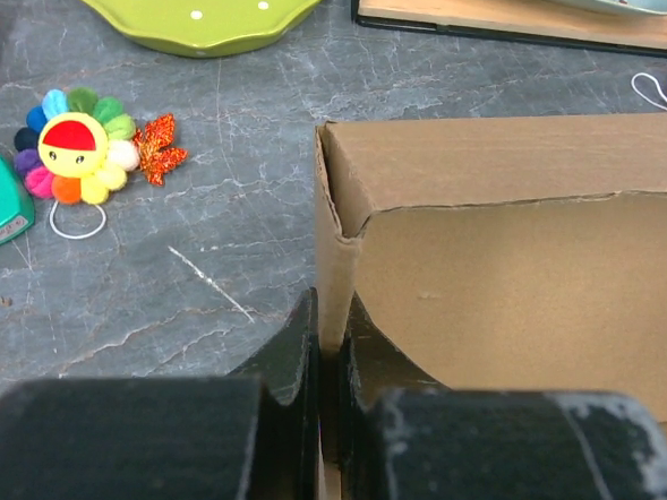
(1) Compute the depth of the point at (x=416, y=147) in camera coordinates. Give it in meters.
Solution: About 0.113m from the camera.
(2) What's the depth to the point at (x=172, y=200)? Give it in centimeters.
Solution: Roughly 27.1cm.
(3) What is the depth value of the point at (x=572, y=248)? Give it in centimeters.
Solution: Close to 17.2cm.
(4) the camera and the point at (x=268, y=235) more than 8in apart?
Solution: Yep
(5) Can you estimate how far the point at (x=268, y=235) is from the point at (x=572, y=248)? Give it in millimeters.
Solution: 164mm
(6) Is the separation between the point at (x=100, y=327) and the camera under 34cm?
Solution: Yep
